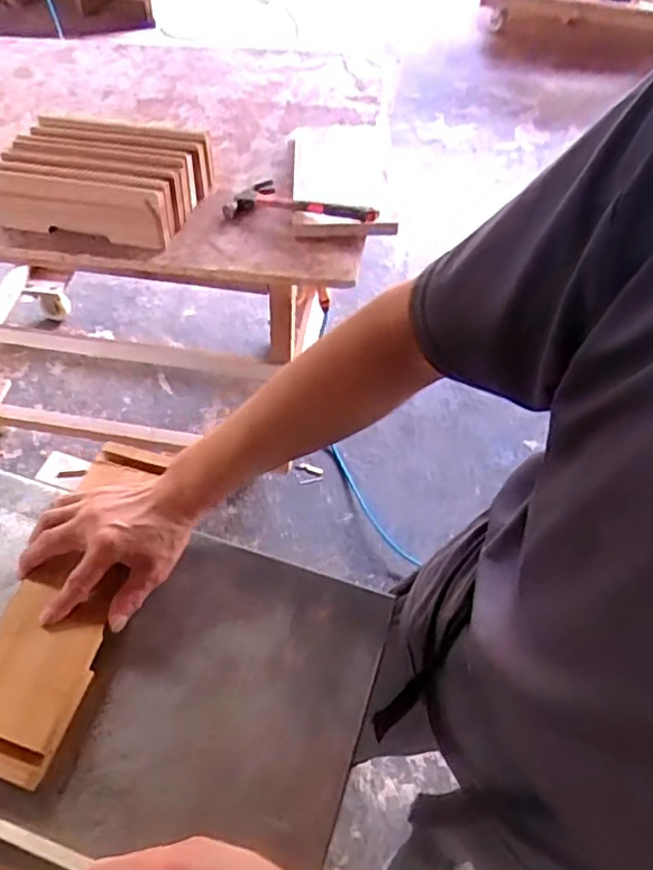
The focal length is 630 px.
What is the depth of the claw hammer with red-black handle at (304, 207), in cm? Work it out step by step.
Edges: (224, 208), (379, 213)
Real size ≈ 25.9 cm
Size in pixels = √((379 - 224)² + (213 - 208)²) = 155 px
Depth = focal length × real size / size in pixels = 630 × 25.9 / 155 = 105.3 cm
